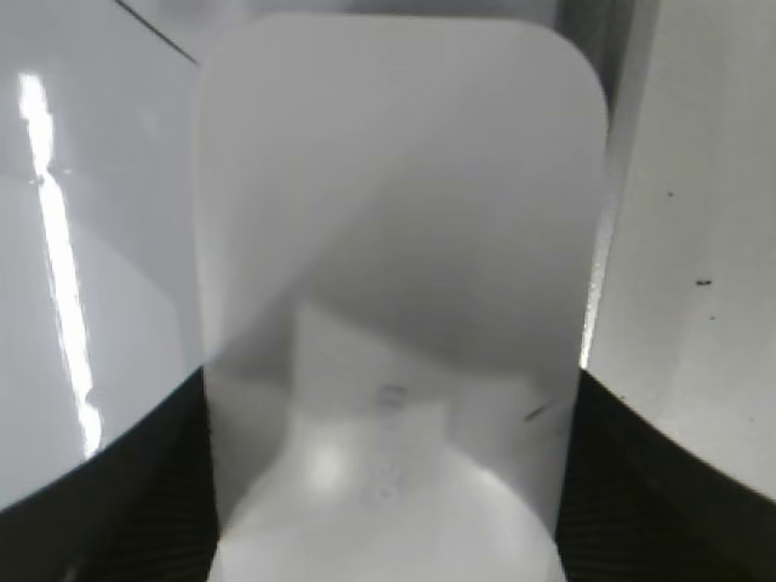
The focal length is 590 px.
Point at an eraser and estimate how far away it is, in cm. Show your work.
Position in the image: (400, 279)
Endpoints: (200, 298), (586, 298)
Size in the image = 586 − 200 = 386 px
Physical size ≈ 6.1 cm
Distance from the camera = focal length × physical size ÷ size in the image = 590 × 6.1 ÷ 386 = 9.3 cm
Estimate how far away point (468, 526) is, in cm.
10.4
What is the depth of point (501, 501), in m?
0.103
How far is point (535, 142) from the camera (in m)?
0.088
